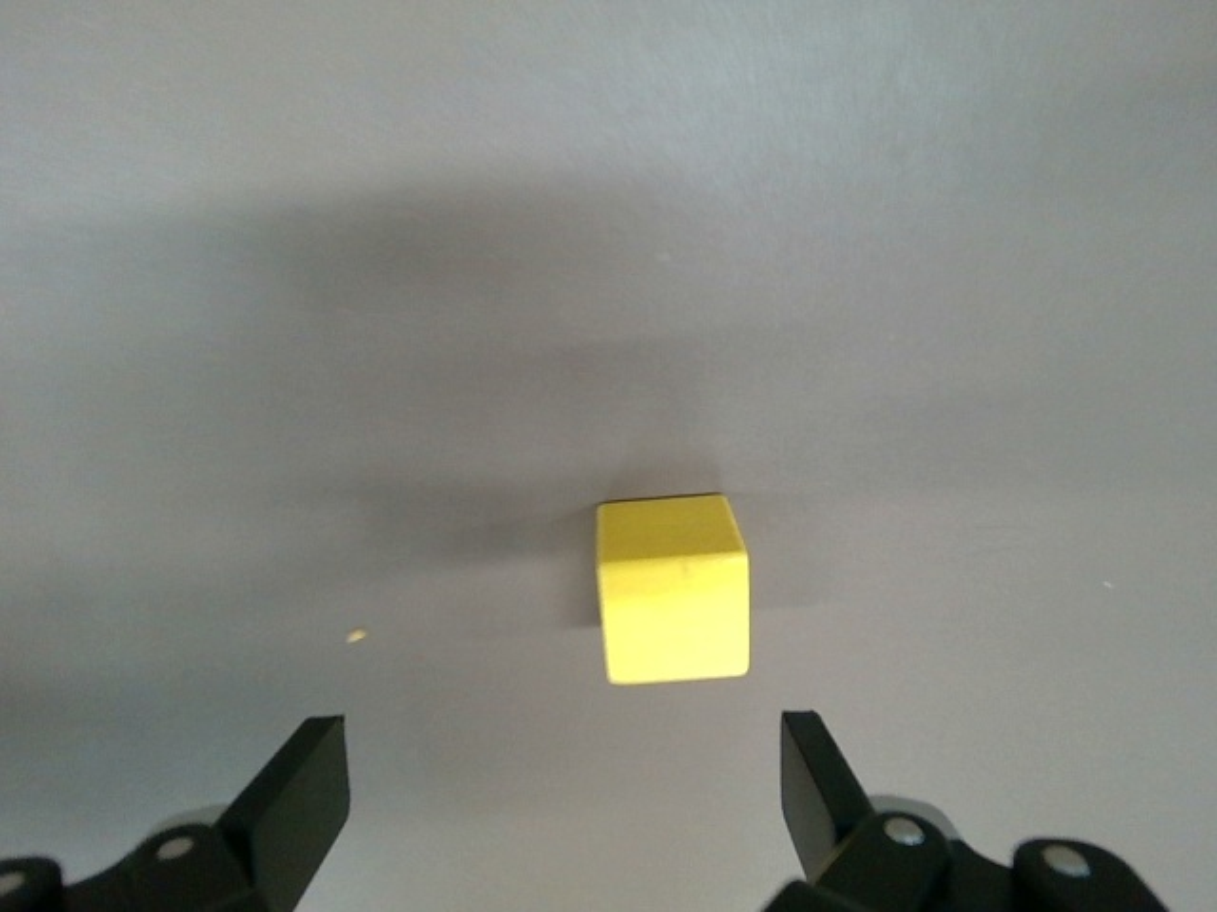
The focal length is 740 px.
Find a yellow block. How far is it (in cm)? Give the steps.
Pixel: (670, 588)
Edge pixels: (667, 498), (682, 680)
Size in pixels = √((682 − 667)² + (680 − 498)²) = 183 px
Real size ≈ 6.7 cm
Depth = focal length × real size / size in pixels = 740 × 6.7 / 183 = 27.1 cm
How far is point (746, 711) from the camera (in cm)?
32.8
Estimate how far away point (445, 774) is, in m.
0.34
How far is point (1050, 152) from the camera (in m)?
0.24
